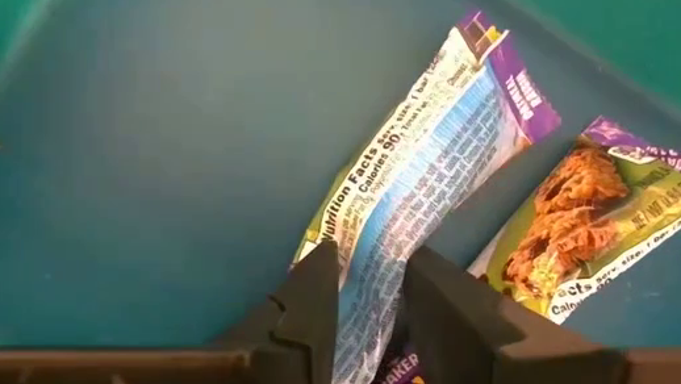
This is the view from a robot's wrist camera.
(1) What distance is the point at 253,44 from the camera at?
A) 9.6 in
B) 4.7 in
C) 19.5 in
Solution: B
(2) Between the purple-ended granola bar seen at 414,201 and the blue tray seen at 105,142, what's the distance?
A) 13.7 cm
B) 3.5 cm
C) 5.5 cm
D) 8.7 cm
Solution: D
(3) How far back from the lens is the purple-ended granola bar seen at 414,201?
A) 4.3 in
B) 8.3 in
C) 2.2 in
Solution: A
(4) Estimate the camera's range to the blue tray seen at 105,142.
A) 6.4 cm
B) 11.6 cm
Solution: B
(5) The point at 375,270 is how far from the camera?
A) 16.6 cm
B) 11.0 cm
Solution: B
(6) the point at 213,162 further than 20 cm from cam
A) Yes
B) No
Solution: B
